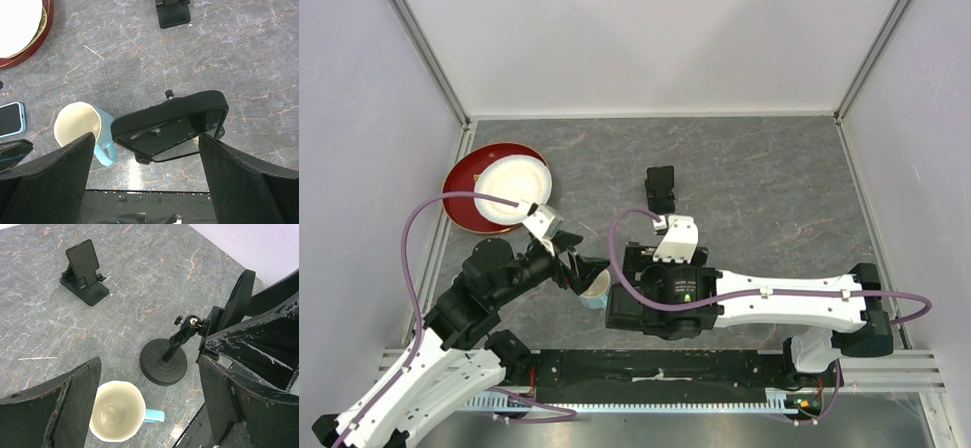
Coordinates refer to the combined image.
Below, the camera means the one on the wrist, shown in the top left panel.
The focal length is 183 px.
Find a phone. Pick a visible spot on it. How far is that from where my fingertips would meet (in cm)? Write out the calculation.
Where the fingertips would meet: at (146, 137), depth ≈ 14.9 cm
Phone: at (10, 119), depth ≈ 43.5 cm
Forward = object depth - fingertip depth = 43.5 - 14.9 = 28.6 cm
Right of the fingertips ≈ -33.1 cm
Down from the fingertips ≈ -0.3 cm
Total distance = sqrt(forward^2 + right^2 + down^2) = sqrt(28.6^2 + (-33.1)^2 + (-0.3)^2) = 43.7 cm
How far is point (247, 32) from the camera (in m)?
0.378
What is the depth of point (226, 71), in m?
0.373
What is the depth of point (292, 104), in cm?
34.2
